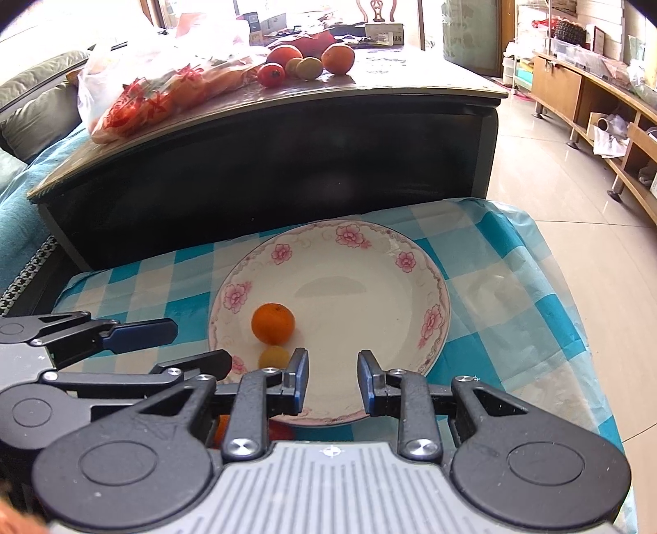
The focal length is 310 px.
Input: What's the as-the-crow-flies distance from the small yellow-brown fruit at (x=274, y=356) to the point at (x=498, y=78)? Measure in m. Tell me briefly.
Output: Looks like 2.702 m.
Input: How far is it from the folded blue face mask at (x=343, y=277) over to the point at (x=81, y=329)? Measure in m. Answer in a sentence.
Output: I don't see the folded blue face mask anywhere in the frame.
